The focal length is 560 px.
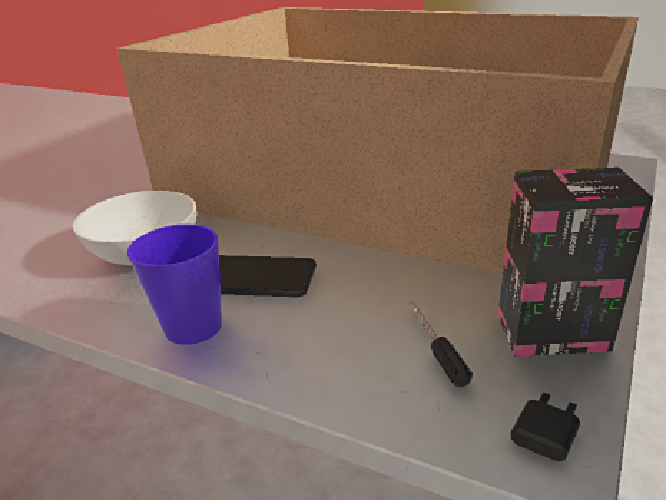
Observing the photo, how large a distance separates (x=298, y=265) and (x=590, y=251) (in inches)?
13.04

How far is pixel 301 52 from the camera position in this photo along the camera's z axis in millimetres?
1070

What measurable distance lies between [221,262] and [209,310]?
0.456 feet

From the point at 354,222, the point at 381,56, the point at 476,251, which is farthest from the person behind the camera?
the point at 381,56

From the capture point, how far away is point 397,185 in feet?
2.14

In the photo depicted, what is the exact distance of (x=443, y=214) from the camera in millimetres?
642

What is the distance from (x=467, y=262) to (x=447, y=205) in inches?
2.94

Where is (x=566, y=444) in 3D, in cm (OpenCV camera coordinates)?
(17.3, 14.5, 40.2)

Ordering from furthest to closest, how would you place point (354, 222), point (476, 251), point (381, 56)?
1. point (381, 56)
2. point (354, 222)
3. point (476, 251)

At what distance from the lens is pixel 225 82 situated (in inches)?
27.63

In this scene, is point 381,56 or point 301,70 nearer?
point 301,70

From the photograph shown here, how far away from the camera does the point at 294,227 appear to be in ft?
2.49

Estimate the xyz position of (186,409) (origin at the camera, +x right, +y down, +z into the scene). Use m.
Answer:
(-0.437, 0.476, 1.687)

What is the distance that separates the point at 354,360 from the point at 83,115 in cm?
106.1

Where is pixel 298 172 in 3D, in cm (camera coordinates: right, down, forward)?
(-4.2, -9.6, 71.3)

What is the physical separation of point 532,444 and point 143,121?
2.125 feet

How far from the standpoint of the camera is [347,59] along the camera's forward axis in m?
1.03

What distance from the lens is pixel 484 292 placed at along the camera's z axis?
60.9cm

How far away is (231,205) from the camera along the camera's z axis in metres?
0.79

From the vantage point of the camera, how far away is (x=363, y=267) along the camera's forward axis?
67.2 cm

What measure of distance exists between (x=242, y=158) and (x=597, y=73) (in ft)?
1.80

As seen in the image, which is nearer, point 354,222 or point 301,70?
point 301,70
